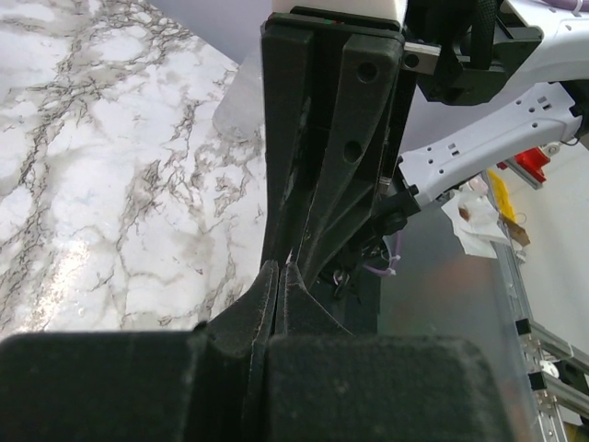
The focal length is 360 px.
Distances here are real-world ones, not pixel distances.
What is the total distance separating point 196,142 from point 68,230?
0.211 meters

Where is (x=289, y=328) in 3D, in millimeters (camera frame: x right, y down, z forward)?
(-2, 23, 82)

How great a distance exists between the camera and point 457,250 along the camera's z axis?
761 mm

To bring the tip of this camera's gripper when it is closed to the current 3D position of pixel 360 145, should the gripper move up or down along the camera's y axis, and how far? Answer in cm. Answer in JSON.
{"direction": "up", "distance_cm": 5.3}

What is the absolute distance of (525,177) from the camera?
1.293 m

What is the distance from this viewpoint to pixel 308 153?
174 mm

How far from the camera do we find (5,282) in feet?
0.987

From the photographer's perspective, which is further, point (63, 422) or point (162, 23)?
point (162, 23)

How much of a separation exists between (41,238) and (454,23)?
1.243 feet

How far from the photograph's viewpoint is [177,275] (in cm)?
38.9

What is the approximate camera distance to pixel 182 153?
0.477 metres

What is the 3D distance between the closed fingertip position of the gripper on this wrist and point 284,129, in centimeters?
6.3

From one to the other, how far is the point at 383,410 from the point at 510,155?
1.527 ft

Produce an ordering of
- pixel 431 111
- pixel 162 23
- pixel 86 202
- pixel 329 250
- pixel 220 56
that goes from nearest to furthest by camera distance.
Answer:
pixel 329 250
pixel 86 202
pixel 162 23
pixel 220 56
pixel 431 111

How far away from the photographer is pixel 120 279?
35.4cm

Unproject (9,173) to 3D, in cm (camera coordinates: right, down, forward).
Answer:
(-27.7, -5.0, 34.4)

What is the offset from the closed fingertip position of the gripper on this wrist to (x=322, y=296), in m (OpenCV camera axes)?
(0.041, 0.078, 0.341)

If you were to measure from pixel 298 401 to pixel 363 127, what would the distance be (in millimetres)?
136

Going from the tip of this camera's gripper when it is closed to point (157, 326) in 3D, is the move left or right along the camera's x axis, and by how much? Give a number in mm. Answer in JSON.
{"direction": "left", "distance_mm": 131}

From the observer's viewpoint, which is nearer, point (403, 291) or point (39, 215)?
point (39, 215)

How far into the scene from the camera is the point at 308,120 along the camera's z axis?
16.4cm

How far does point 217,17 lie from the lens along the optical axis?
632 mm

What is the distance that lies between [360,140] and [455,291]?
61.4cm

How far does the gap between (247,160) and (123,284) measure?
0.853 feet

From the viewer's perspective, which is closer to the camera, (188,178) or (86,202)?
(86,202)

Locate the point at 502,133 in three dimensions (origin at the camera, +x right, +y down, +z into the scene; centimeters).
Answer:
(23.6, -10.5, 40.9)

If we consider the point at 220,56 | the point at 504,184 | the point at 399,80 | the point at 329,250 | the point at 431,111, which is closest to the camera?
the point at 399,80
